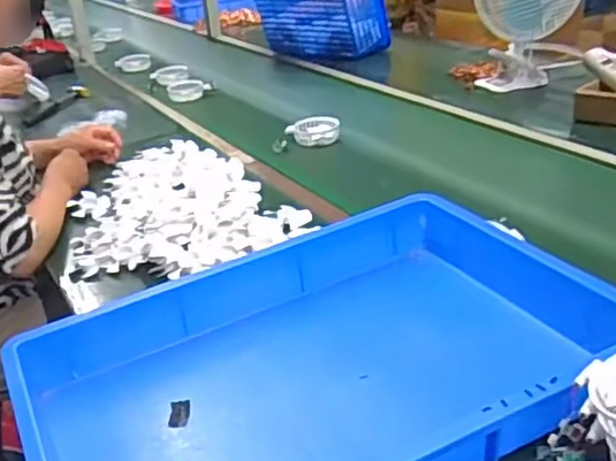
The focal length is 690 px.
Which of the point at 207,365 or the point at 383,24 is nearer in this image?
the point at 207,365

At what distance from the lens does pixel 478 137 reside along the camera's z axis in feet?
3.95

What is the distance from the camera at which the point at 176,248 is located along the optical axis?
3.076ft

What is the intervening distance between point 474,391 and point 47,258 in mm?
671

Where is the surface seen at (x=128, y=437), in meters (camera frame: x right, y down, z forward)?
(-0.180, 0.207, 0.665)

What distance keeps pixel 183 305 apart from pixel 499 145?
626 mm

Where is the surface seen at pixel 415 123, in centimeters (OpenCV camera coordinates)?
(19.0, -19.1, 128.3)

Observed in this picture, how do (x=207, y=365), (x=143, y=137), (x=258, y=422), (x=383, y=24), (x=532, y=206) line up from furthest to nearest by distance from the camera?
(x=383, y=24), (x=143, y=137), (x=532, y=206), (x=207, y=365), (x=258, y=422)

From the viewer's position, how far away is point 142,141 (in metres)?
1.35

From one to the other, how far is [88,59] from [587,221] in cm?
145.2

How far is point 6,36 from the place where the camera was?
1032 mm

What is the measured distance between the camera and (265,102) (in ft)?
4.82

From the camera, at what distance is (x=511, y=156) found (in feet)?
3.72

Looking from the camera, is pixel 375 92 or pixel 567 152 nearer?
pixel 567 152

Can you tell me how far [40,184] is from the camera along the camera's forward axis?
1120 mm

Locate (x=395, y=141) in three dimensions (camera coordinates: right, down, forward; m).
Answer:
(0.152, -0.155, 1.254)

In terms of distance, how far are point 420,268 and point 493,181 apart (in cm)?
32.2

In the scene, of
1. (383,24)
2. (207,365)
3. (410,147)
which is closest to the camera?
(207,365)

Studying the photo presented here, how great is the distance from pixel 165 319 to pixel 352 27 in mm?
1081

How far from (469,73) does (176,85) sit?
0.66m

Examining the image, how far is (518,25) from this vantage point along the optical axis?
4.453ft

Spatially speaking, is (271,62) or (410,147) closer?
(410,147)

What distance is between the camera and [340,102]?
1.42 meters
